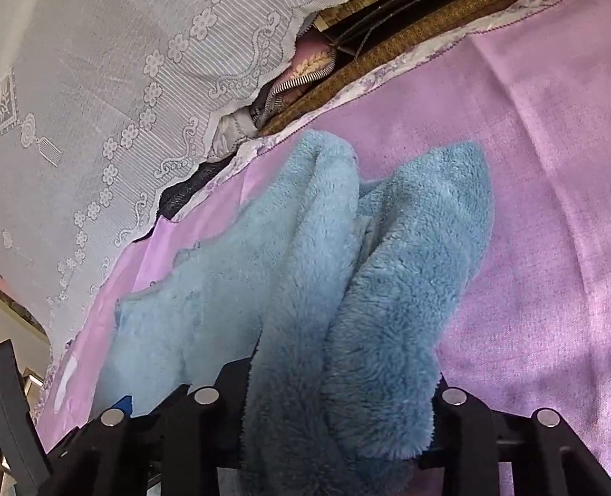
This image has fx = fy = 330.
[request] Need depth of the spot at pixel <411, 456> from the camera.
1. 65 millimetres
2. 314 millimetres
3. 143 millimetres
[reply] 1
[request] How much distance separates the camera from the spot at pixel <481, 89>?
1. 81 millimetres
2. 42 millimetres
3. 159 millimetres
[reply] 3
[request] Estimate the real-world distance between the spot at pixel <481, 89> and the spot at pixel <106, 124>.
1. 138 millimetres
2. 1374 millimetres
3. 298 millimetres
4. 639 millimetres
[reply] 4
[request] From the camera's point of view, is the spot at pixel <161, 373> or the spot at pixel <536, 96> farther away?
1. the spot at pixel <161, 373>
2. the spot at pixel <536, 96>
[reply] 1
